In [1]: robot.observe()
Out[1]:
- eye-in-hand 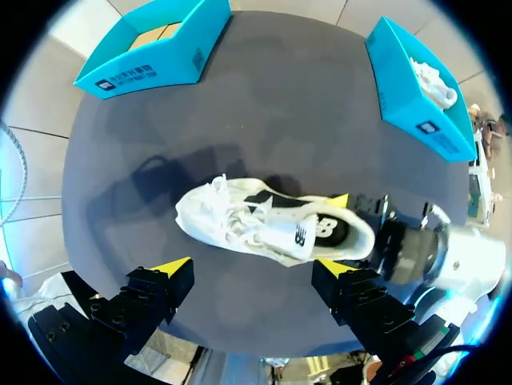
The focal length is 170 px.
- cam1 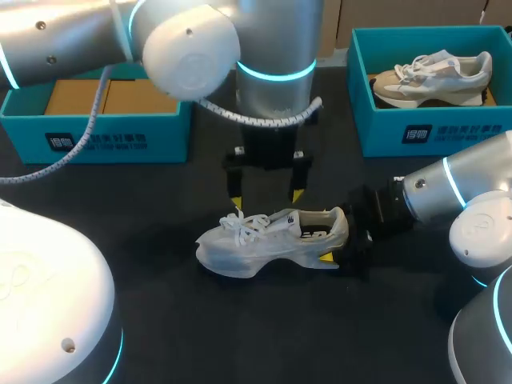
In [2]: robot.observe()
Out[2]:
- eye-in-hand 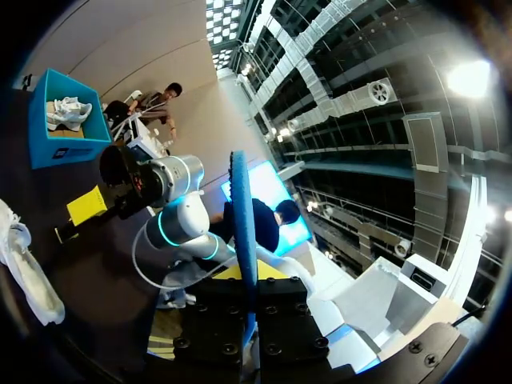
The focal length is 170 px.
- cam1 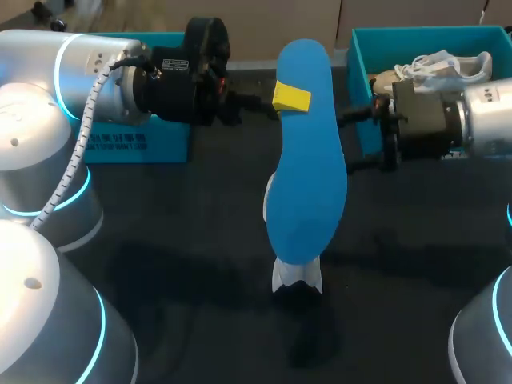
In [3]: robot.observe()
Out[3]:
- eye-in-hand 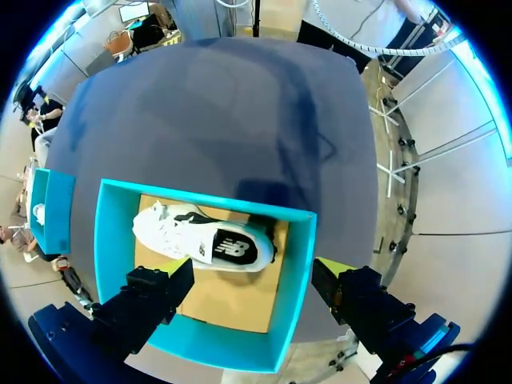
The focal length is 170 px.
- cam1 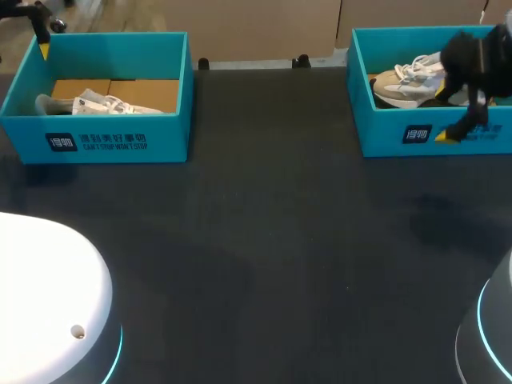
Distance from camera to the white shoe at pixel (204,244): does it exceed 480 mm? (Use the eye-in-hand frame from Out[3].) no
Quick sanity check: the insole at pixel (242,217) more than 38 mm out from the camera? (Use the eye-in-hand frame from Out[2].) yes
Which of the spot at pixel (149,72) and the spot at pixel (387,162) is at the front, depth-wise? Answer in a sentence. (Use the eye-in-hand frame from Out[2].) It's the spot at pixel (149,72).
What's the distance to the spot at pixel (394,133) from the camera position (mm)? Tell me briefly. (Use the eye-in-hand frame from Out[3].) 1214 mm, roughly.
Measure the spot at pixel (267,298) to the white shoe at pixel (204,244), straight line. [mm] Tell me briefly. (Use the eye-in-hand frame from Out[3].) Roughly 203 mm in a straight line.
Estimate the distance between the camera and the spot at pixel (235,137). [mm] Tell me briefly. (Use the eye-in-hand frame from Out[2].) Roughly 2198 mm.
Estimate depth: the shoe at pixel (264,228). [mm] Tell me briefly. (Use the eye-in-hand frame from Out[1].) Maybe 194 mm.
